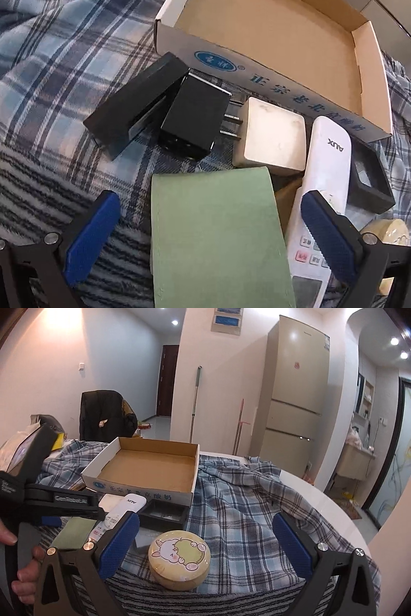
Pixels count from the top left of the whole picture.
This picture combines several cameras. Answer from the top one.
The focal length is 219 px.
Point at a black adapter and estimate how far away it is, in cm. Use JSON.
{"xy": [192, 118], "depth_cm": 11.9}
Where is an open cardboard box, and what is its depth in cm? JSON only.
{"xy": [368, 74], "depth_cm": 22.0}
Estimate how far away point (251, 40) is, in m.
0.194
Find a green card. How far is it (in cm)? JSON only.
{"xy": [219, 252], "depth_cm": 9.8}
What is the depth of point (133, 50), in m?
0.159
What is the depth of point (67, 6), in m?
0.133
